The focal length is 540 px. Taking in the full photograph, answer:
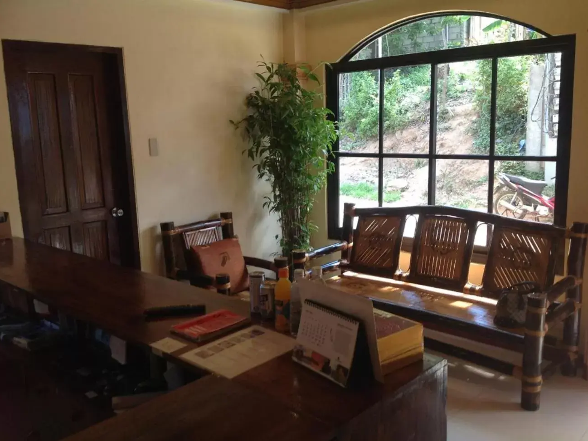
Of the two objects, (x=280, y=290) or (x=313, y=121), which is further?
(x=313, y=121)

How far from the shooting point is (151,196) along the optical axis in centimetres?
393

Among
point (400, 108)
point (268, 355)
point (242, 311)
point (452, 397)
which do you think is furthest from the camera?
point (400, 108)

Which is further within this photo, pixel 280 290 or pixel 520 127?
pixel 520 127

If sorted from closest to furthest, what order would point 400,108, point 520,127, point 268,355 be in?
point 268,355 < point 520,127 < point 400,108

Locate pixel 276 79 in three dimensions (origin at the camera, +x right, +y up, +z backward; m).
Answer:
(-0.15, 1.23, -4.67)

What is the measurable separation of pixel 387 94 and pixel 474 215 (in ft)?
4.37

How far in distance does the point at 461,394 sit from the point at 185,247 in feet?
7.01

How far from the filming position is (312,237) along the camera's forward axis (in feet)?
16.4

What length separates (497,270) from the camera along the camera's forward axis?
3.36 meters

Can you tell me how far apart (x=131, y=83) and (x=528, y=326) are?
9.58ft

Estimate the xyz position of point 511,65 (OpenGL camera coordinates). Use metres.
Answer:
(1.45, 1.04, -3.59)

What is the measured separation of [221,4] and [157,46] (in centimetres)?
70

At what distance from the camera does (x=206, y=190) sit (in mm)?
4289

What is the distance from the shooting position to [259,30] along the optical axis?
178 inches

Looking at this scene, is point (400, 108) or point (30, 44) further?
point (400, 108)

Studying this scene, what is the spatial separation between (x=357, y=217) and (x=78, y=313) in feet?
9.57

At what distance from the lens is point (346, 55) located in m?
4.50

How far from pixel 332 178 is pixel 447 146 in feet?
3.78

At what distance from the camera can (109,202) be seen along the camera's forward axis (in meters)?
3.79

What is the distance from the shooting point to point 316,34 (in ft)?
15.3

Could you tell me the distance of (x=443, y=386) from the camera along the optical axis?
166 centimetres

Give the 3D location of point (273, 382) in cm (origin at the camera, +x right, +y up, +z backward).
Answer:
(-6, -46, -152)
